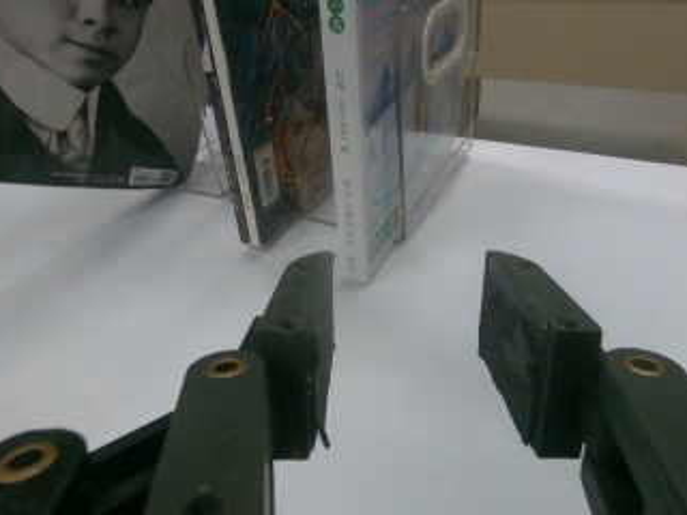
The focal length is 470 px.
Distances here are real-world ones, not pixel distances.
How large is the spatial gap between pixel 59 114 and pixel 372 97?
0.22 metres

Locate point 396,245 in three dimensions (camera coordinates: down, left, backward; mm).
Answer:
(-8, -36, -312)

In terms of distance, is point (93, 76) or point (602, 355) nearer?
point (602, 355)

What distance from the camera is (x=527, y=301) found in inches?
3.16

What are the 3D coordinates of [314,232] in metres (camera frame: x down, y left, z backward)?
(-0.018, 0.020, -0.335)

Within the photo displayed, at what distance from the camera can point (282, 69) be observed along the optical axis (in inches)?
11.16

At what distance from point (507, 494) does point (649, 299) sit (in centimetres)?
14.4

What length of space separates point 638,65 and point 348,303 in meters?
1.43

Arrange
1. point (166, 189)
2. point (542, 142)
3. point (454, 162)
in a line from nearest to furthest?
point (454, 162), point (166, 189), point (542, 142)

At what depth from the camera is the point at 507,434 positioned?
20.0 centimetres

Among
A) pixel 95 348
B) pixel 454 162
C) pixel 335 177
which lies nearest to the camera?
pixel 335 177

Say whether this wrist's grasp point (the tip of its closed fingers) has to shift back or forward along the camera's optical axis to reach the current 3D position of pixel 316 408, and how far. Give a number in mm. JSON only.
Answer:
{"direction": "back", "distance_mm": 33}

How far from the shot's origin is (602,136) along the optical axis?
180.9cm

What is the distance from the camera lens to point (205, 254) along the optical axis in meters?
0.33

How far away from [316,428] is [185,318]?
0.722ft

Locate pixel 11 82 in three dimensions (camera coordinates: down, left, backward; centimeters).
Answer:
(-10.5, 19.9, -28.9)

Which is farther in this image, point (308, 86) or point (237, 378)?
point (308, 86)

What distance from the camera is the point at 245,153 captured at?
0.27 m

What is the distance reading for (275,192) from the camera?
0.31 metres

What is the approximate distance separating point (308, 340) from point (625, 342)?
0.710 feet

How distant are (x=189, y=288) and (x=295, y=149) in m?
0.12

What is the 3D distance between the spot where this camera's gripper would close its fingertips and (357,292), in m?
0.17

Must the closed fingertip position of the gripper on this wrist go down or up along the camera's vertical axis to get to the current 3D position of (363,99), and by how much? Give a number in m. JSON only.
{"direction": "up", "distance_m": 0.081}

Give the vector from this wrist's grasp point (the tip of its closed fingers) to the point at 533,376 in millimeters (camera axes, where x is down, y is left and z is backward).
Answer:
(11, -17, 36)

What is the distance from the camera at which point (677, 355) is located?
0.22 metres

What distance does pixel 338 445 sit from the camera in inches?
8.14

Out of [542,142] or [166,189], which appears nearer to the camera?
[166,189]
